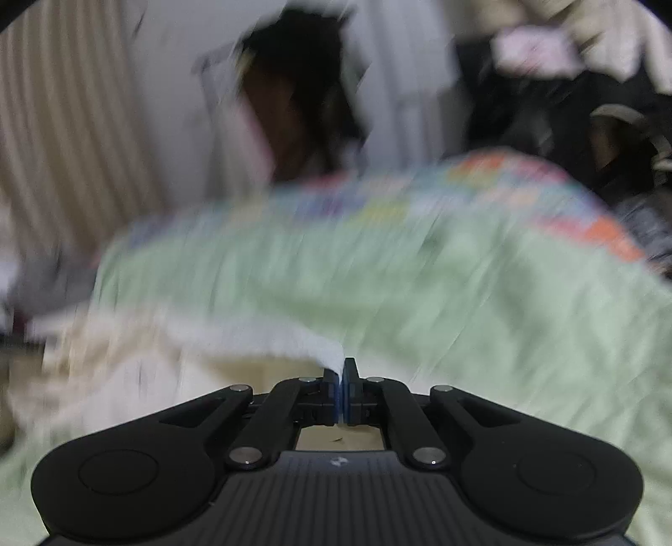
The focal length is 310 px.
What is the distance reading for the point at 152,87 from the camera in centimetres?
119.8

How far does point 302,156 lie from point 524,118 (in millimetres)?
793

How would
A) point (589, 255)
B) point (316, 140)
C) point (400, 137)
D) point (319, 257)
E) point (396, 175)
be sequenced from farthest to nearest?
point (400, 137)
point (316, 140)
point (396, 175)
point (319, 257)
point (589, 255)

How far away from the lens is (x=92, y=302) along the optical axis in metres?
0.45

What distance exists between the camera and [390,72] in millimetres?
1037

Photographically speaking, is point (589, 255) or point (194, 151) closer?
point (589, 255)

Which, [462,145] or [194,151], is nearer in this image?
[462,145]

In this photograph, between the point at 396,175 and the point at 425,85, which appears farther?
the point at 425,85

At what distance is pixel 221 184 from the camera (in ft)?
4.95

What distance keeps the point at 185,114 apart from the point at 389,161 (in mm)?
1065

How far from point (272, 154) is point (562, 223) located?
946 millimetres

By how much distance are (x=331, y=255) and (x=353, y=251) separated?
0.093 ft

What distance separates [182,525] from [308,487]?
0.077 ft

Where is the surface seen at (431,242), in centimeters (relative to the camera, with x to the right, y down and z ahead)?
(11.6, -5.8, 36.7)

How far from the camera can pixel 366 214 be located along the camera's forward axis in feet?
1.73

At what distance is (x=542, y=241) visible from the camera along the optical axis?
27.6 centimetres

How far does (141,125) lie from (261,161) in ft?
3.00

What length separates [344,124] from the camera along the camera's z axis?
91.2 centimetres

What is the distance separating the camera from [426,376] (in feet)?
0.76

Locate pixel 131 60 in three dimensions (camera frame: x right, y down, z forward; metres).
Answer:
(-1.129, -1.262, 1.081)

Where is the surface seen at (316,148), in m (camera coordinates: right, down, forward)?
(-0.067, -0.485, 0.999)

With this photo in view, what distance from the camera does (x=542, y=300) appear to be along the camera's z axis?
241mm

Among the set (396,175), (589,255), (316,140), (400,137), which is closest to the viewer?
(589,255)
